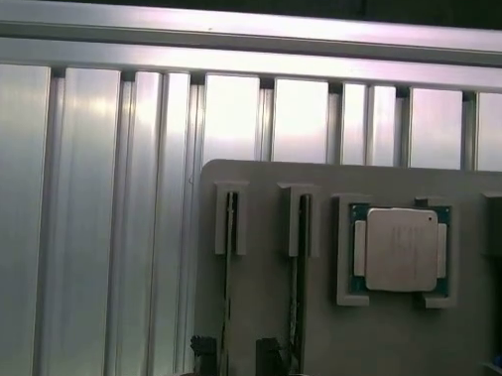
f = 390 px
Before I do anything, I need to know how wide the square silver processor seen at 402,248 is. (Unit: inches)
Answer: ~1.5in
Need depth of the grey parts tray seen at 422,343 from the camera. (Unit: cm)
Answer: ~21.3cm
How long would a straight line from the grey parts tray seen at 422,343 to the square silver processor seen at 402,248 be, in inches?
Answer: ~2.3in
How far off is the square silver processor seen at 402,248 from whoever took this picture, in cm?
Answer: ~20.1cm
